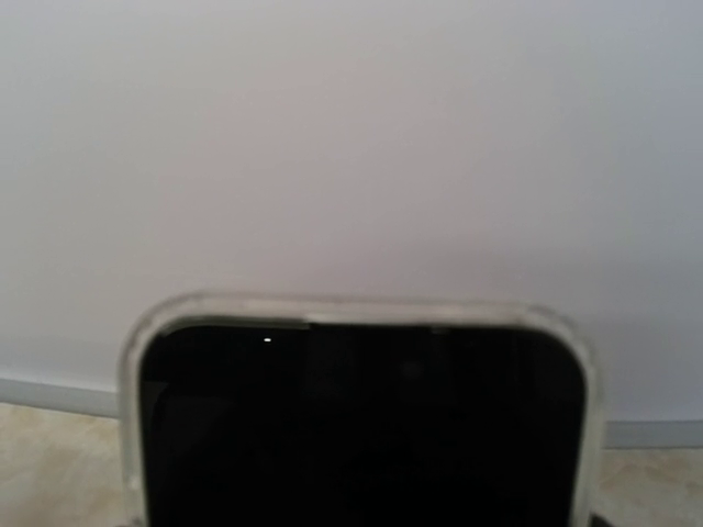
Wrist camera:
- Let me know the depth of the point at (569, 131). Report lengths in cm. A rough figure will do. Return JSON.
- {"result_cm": 22}
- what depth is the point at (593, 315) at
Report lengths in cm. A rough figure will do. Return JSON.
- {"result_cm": 27}
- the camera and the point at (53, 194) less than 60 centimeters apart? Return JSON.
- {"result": true}
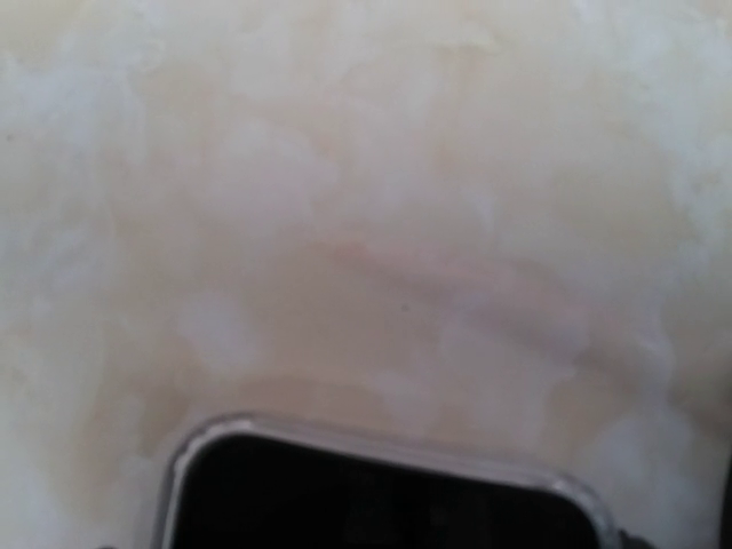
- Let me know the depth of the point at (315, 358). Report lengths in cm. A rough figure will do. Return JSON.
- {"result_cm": 10}
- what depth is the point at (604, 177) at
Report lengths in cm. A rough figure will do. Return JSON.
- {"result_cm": 10}
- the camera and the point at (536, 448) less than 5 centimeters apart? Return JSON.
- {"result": false}
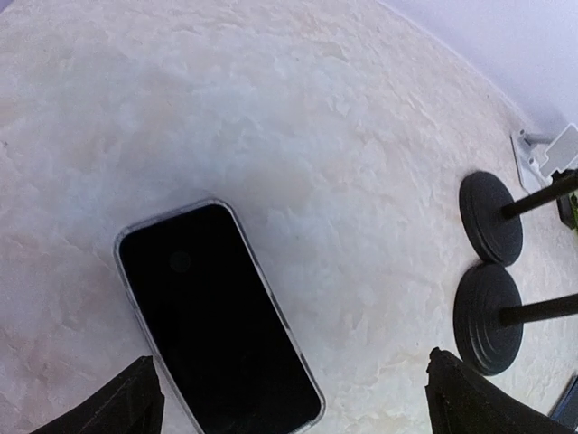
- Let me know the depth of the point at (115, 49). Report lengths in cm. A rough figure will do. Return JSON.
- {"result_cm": 20}
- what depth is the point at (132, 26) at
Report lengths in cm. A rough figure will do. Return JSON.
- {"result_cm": 22}
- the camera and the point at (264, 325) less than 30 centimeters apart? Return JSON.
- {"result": true}
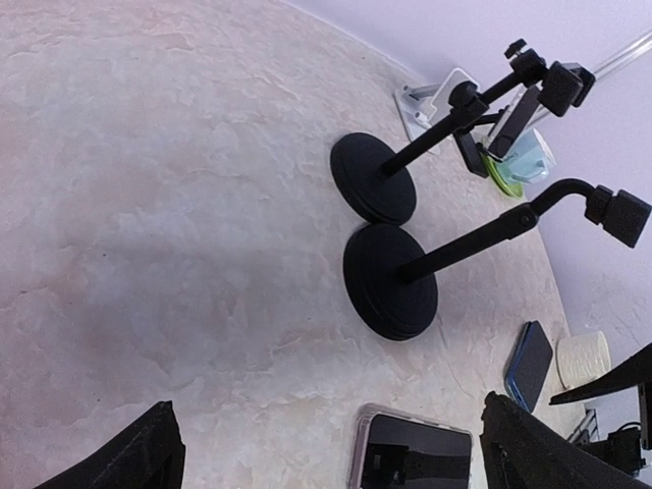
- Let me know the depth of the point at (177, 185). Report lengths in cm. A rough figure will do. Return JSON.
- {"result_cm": 24}
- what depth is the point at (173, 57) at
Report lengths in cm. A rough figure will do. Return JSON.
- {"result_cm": 28}
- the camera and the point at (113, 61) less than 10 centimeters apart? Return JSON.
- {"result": false}
